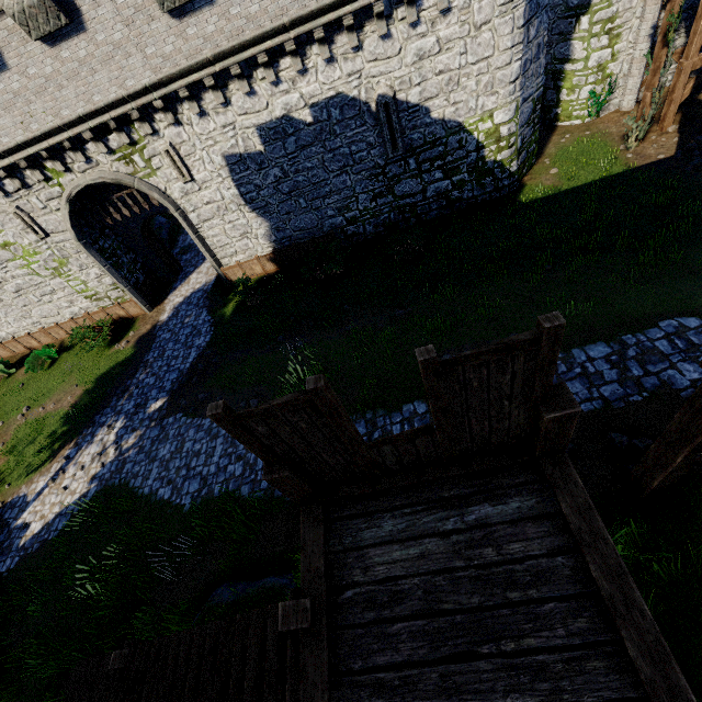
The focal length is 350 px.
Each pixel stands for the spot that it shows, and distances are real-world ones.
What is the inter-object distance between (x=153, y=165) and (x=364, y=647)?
16837mm

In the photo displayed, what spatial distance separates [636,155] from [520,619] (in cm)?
1937

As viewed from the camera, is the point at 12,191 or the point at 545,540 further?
the point at 12,191

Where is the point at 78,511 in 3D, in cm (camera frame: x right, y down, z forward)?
(-946, 558, 1218)

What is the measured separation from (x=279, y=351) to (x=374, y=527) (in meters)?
9.99

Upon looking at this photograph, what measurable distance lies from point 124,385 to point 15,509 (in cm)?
564

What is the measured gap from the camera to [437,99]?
13234mm

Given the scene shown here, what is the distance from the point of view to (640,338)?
7152 millimetres

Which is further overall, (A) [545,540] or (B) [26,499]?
(B) [26,499]

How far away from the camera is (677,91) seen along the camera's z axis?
14.3 meters

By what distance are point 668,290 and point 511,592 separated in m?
9.43

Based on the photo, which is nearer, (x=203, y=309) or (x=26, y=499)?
(x=26, y=499)

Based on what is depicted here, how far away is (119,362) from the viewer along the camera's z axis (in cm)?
1716

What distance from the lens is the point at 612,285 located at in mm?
10289

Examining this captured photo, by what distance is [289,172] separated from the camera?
48.3 ft

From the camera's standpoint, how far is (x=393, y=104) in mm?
13133

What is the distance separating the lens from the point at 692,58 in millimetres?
13602

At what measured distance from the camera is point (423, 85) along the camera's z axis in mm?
12867

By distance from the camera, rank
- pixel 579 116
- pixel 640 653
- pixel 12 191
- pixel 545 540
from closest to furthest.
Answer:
pixel 640 653
pixel 545 540
pixel 12 191
pixel 579 116

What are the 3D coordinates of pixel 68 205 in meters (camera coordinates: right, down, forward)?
(-11.82, -6.08, 14.69)

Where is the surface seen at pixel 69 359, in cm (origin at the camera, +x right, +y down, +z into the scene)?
(-1503, 44, 1875)

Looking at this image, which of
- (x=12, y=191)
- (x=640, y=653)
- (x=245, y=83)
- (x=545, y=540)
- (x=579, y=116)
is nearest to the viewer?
(x=640, y=653)

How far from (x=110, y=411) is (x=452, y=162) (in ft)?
59.4
